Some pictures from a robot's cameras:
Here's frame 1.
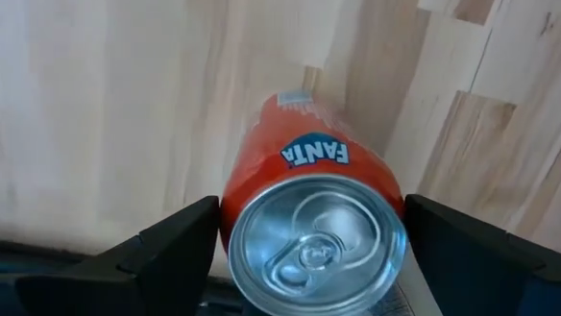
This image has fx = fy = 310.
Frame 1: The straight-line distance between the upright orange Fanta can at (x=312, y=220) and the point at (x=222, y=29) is fourteen centimetres.
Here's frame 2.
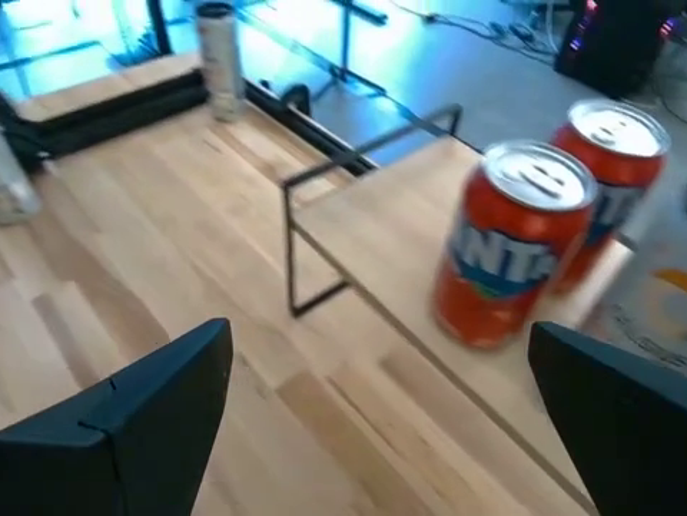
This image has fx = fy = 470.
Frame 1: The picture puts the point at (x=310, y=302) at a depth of ten centimetres.
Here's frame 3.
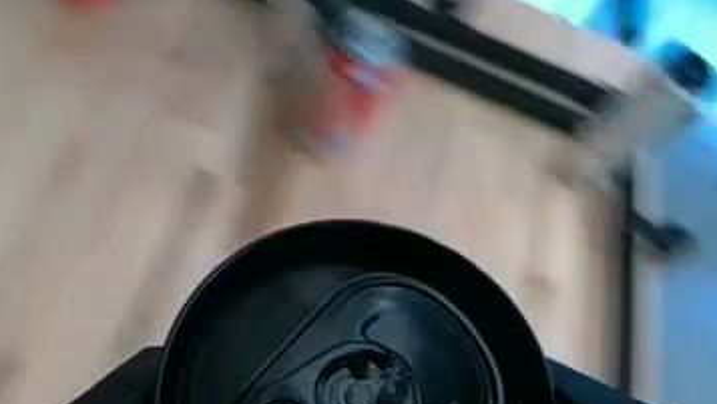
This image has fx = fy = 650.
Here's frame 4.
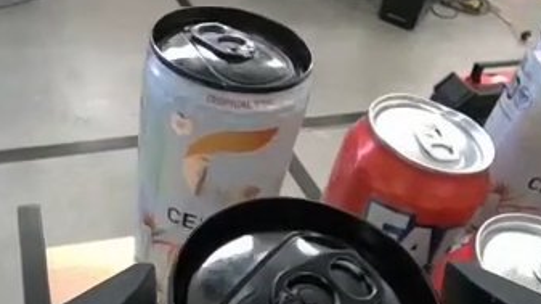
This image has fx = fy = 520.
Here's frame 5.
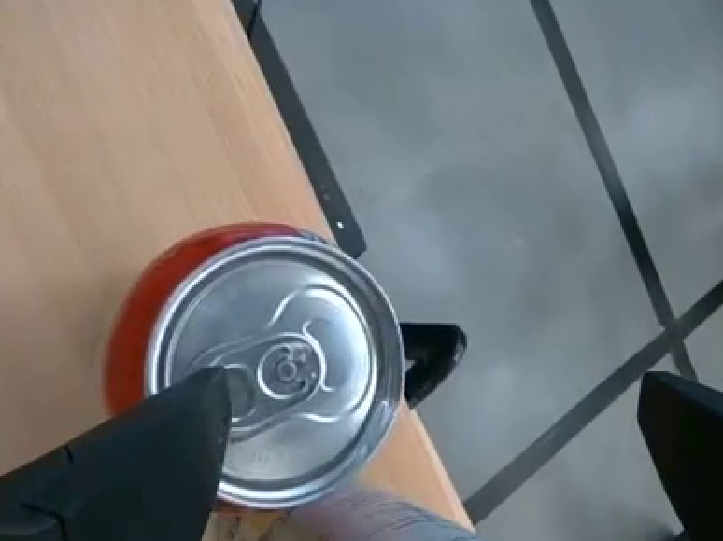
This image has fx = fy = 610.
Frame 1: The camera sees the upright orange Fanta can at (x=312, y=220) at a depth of nine centimetres.
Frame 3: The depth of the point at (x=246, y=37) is sixty-six centimetres.
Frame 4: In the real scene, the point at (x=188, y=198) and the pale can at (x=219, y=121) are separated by three centimetres, point to point.
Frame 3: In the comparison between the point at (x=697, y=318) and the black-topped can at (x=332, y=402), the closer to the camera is the black-topped can at (x=332, y=402).
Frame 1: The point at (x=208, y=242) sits nine centimetres from the camera.
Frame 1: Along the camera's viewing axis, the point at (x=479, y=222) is eight centimetres out.
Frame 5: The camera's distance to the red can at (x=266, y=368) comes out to twelve centimetres.
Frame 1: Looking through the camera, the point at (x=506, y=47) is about nineteen centimetres away.
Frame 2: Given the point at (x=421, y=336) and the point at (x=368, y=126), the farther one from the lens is the point at (x=368, y=126).
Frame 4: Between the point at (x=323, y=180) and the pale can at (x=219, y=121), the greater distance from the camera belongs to the point at (x=323, y=180).
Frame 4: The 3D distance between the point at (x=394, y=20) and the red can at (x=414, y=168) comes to three hundred forty-four centimetres.
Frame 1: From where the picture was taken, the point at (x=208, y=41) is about nineteen centimetres away.
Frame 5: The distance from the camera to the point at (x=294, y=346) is twelve centimetres.
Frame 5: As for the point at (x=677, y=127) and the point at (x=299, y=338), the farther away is the point at (x=677, y=127).
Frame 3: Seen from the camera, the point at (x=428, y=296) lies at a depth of nine centimetres.
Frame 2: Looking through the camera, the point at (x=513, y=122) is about two hundred thirty-five centimetres away.
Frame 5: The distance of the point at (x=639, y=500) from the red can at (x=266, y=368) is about one hundred ninety-two centimetres.
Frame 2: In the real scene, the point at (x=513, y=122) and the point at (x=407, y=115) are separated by fifty-four centimetres, point to point.
